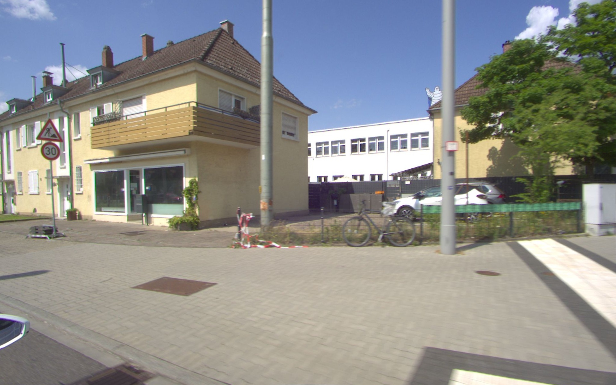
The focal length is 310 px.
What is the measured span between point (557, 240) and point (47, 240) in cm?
1507

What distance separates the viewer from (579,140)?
996 centimetres

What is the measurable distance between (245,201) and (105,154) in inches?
306

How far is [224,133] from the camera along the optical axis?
12468 millimetres

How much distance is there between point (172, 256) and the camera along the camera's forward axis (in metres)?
7.22

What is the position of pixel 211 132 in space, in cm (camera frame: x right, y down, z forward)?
(-367, -242, 1194)

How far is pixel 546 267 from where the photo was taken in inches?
222

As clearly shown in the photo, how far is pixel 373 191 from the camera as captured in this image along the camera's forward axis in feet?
69.5

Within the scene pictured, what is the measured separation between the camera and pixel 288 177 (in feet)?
60.3

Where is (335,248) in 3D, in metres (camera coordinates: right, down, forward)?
(0.66, 1.17, 7.59)

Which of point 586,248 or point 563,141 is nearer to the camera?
point 586,248

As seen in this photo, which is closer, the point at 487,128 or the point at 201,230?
the point at 201,230

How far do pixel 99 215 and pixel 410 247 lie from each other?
16120 millimetres

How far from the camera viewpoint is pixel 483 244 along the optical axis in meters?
7.79

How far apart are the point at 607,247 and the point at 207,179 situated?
1269cm

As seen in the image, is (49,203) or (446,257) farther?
(49,203)

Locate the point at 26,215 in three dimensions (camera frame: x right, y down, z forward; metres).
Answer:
(-17.19, 1.03, 19.23)

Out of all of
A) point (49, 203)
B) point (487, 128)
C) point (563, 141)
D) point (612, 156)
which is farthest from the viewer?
point (49, 203)

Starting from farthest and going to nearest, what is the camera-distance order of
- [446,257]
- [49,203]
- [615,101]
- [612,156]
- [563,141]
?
[49,203] > [612,156] > [615,101] > [563,141] > [446,257]

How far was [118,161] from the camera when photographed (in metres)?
15.5

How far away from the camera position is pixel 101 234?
1142 centimetres

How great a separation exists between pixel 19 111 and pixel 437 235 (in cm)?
3039

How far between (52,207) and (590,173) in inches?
1113
